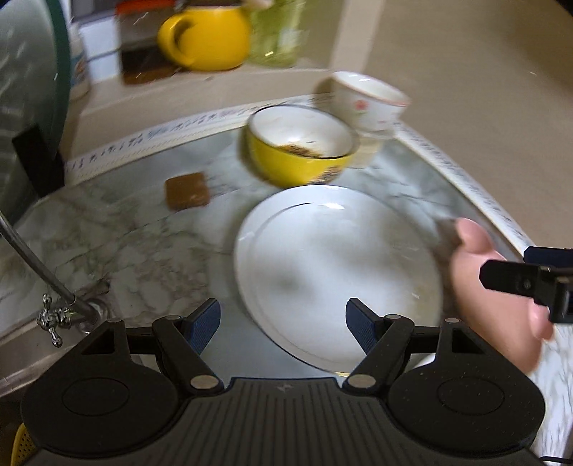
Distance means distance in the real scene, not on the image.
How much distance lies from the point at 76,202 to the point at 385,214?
14.01 inches

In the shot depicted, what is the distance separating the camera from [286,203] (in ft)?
0.918

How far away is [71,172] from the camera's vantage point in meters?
0.211

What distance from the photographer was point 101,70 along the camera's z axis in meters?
0.222

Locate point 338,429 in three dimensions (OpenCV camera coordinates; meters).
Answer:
(0.011, 0.039, 0.044)

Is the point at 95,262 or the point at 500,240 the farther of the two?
the point at 500,240

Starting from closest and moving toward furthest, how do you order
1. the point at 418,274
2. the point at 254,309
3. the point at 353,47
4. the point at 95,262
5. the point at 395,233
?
the point at 254,309 < the point at 95,262 < the point at 418,274 < the point at 395,233 < the point at 353,47

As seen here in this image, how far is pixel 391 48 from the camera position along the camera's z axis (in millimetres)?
320

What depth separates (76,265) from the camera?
216 millimetres

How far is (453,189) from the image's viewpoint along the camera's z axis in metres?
0.336

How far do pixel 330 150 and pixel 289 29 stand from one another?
182 mm

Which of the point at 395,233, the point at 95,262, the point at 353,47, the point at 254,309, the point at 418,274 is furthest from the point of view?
the point at 353,47

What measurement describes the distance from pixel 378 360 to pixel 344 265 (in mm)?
210

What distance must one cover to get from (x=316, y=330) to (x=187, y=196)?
0.639ft

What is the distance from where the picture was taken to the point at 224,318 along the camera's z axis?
21.9 centimetres

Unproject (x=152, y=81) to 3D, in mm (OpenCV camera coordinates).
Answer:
(-146, -174, 234)

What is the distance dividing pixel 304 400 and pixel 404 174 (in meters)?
0.420

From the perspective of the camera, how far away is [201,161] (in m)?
0.321

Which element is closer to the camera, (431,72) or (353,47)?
(431,72)

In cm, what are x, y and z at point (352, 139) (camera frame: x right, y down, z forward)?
(8.4, -12.1, 30.4)

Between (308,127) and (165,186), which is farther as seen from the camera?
(308,127)

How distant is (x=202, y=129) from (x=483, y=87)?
0.378m

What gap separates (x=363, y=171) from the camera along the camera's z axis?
0.394 metres
